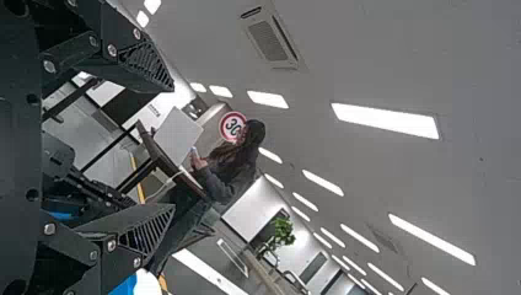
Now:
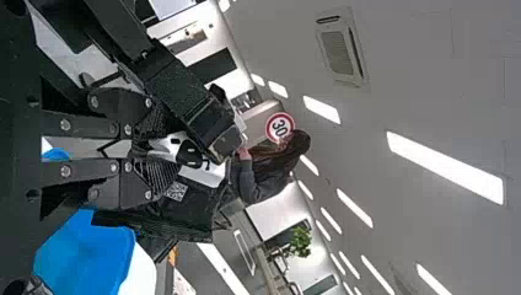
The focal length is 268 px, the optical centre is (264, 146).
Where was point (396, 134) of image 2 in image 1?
[342, 104]
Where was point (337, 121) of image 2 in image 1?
[284, 106]
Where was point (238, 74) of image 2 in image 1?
[177, 87]
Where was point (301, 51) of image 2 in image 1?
[233, 48]
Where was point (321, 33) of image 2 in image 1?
[248, 27]
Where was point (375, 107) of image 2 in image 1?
[315, 84]
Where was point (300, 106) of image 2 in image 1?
[247, 101]
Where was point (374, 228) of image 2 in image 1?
[344, 194]
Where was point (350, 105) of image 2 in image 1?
[293, 88]
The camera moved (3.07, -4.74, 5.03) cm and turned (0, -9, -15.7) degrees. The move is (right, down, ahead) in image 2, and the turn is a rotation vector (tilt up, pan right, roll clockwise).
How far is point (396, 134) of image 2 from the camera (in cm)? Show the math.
In image 1: (342, 104)
Lens distortion: small
Corrected for the turn = (342, 104) rotated by (0, 9, 15.7) degrees = (399, 131)
Parallax in x = 399 − 396 = 3 px, too small to triangulate
Estimated depth ≈ 298.4 cm
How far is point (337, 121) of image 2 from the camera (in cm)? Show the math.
In image 1: (284, 106)
Lens distortion: small
Corrected for the turn = (284, 106) rotated by (0, 9, 15.7) degrees = (337, 118)
Parallax in y = 118 − 121 = -3 px, too small to triangulate
Estimated depth ≈ 437.1 cm
